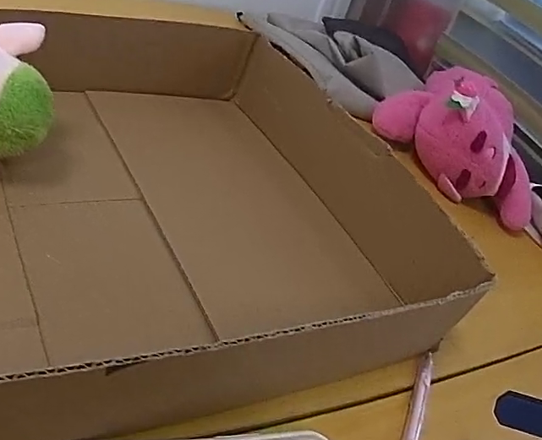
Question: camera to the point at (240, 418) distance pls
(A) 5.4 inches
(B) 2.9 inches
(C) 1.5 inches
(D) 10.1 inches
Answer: (D) 10.1 inches

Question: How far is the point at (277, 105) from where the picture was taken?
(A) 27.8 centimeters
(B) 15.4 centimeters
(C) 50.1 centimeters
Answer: (C) 50.1 centimeters

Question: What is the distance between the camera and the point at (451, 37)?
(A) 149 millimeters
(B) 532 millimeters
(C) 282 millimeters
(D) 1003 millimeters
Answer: (D) 1003 millimeters

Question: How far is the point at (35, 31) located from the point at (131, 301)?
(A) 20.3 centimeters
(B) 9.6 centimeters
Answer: (A) 20.3 centimeters

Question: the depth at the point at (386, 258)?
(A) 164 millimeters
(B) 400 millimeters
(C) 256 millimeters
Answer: (B) 400 millimeters

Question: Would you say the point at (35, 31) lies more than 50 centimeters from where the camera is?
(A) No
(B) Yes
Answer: (A) No

